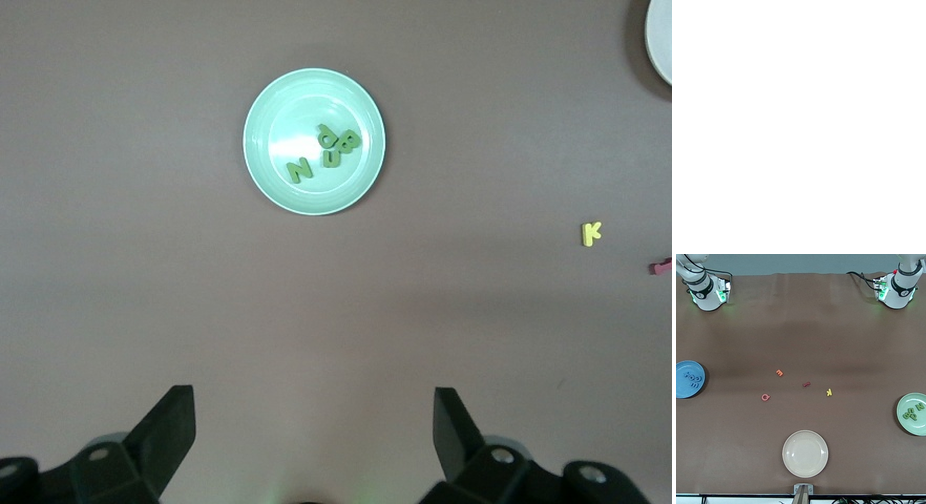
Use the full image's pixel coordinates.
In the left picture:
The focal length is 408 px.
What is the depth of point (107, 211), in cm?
62.5
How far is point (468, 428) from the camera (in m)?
0.118
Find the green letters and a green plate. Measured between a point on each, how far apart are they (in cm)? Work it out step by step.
Green letters: pixel (326, 153), depth ≈ 58.6 cm
Green plate: pixel (284, 126), depth ≈ 58.6 cm
Gap in the image plane ≈ 7.4 cm
Depth gap = 58.6 - 58.6 = 0.0 cm
Straight-line distance = sqrt(gap in the image plane^2 + depth gap^2) = sqrt(7.4^2 + 0.0^2) = 7.4 cm
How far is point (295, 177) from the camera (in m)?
0.595
